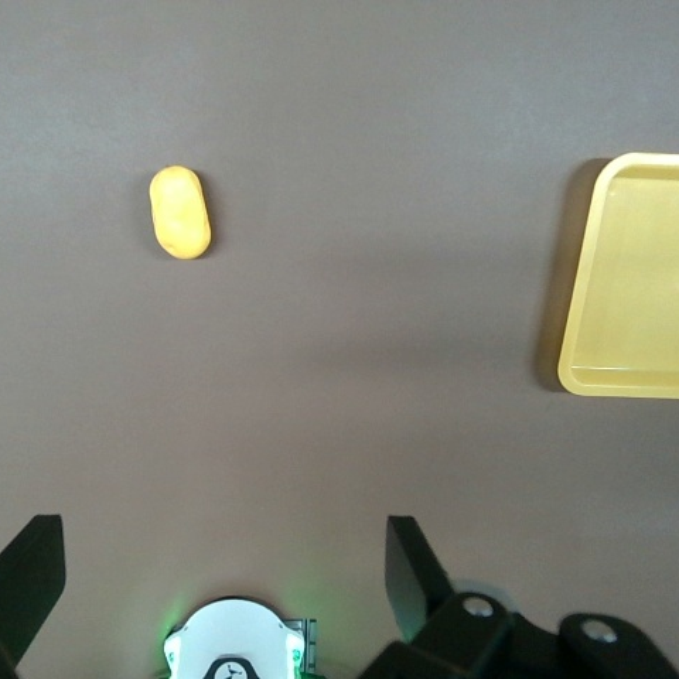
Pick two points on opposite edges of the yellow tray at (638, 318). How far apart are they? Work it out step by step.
True size: about 26.2 cm
Edge pixels: (633, 153), (633, 395)
Size in pixels = 395 - 153 = 242 px
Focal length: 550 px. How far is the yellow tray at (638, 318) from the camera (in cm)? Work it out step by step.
Depth = focal length * true size / size in pixels = 550 * 26.2 / 242 = 59.5 cm
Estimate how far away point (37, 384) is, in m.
0.624
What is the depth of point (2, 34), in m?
0.531
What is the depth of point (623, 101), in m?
0.552
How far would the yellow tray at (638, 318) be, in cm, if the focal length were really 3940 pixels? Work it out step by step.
Depth = focal length * true size / size in pixels = 3940 * 26.2 / 242 = 426.6 cm
